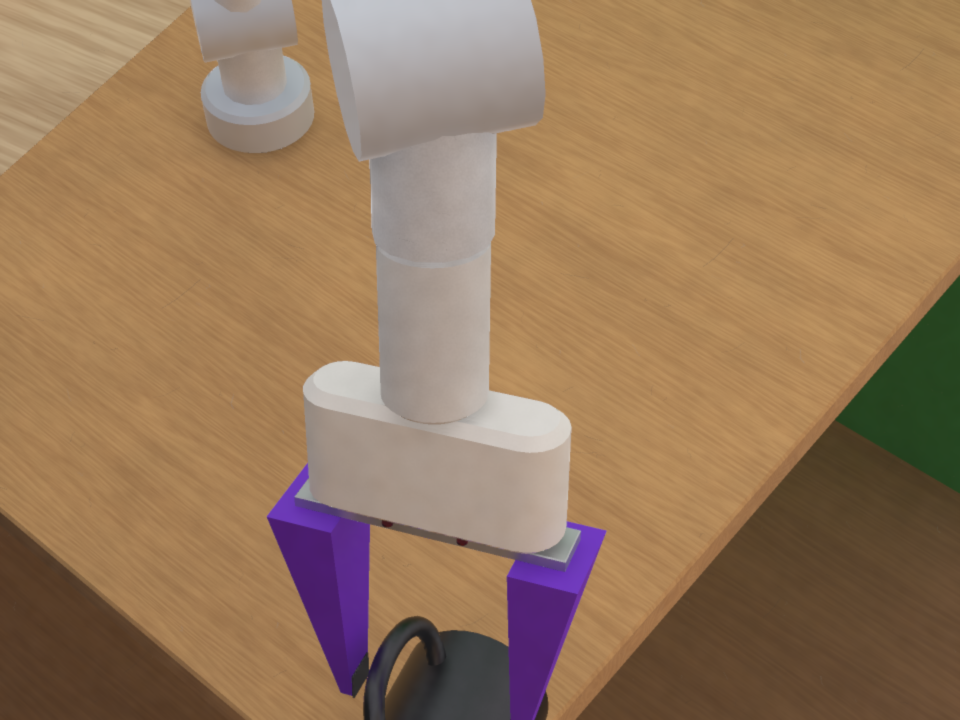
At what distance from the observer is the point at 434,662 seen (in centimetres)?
74.0

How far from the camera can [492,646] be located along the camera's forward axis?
29.56 inches

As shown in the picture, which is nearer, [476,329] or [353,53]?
[353,53]

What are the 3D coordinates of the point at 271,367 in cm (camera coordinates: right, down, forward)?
(-13.4, 0.5, 97.3)

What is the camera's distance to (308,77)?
43.45 inches

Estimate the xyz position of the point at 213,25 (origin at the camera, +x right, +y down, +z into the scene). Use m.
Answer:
(-0.179, -0.225, 1.014)

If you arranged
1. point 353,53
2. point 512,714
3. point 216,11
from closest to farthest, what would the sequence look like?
point 353,53, point 512,714, point 216,11

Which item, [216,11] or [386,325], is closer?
[386,325]

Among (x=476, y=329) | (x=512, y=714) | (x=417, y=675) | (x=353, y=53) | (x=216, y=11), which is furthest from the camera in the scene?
(x=216, y=11)

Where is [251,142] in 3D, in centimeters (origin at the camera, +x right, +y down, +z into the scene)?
(-16.4, -15.6, 108.7)

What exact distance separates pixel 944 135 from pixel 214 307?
0.537 m

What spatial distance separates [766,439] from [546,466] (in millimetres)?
364

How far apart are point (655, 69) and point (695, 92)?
39mm

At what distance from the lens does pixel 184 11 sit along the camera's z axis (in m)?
1.205

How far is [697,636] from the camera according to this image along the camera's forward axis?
5.928 ft

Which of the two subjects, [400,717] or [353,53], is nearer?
[353,53]

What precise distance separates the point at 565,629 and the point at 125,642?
1289 millimetres

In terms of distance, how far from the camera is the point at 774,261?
3.351 ft

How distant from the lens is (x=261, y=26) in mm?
1024

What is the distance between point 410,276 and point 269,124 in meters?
0.548

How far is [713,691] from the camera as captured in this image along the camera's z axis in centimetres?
176.1

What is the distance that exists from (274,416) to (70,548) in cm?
14.7

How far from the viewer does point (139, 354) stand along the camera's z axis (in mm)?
983
